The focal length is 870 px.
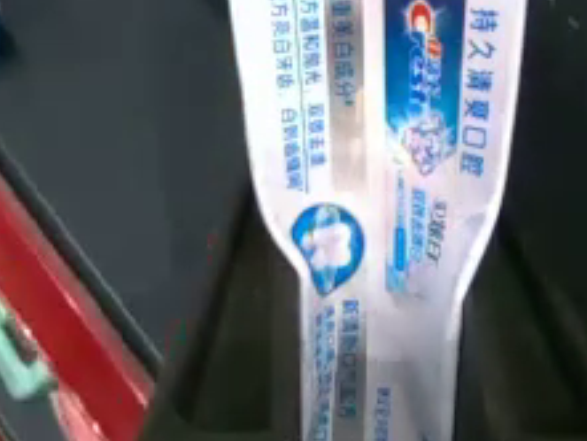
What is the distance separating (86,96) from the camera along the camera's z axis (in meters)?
0.392

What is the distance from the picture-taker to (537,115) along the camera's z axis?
1.631 ft

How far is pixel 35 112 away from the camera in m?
0.379

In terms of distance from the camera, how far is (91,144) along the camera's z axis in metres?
0.381

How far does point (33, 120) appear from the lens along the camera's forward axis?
1.235 ft

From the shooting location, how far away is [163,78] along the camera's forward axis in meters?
0.412

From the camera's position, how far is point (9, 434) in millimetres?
709
